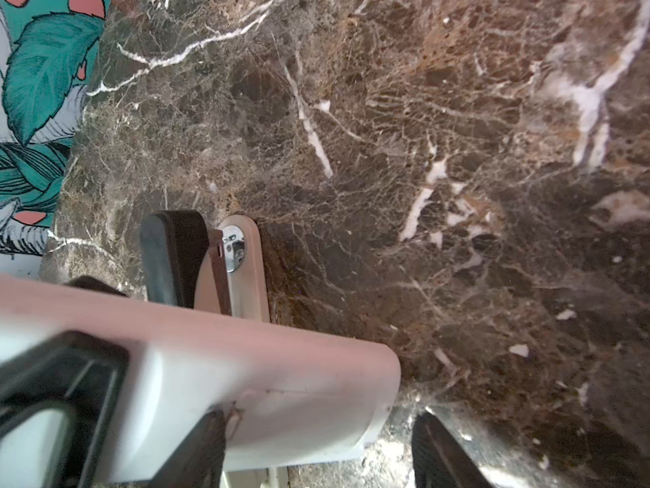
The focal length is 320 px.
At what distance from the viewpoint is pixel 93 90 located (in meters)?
0.360

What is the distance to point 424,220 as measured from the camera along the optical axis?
5.96 inches

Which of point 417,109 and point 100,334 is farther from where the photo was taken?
point 417,109

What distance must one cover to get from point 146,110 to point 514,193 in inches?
12.19

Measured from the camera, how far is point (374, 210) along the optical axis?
165mm

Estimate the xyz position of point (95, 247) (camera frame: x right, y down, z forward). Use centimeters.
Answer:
(-22.9, 0.3, 31.2)

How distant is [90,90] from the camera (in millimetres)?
364

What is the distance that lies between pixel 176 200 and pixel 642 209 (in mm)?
269

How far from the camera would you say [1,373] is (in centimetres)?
6.0

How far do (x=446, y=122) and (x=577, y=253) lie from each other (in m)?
0.074

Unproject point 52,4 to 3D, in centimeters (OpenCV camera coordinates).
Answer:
(-32.4, -26.7, 37.3)

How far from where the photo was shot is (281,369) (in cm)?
9.8

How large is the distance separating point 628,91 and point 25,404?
0.651ft

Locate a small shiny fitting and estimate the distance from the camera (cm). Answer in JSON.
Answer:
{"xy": [233, 246], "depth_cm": 20.0}

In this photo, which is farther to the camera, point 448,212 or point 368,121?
point 368,121

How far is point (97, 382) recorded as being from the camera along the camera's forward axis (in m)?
0.069

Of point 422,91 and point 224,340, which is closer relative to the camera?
point 224,340

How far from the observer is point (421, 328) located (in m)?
0.146
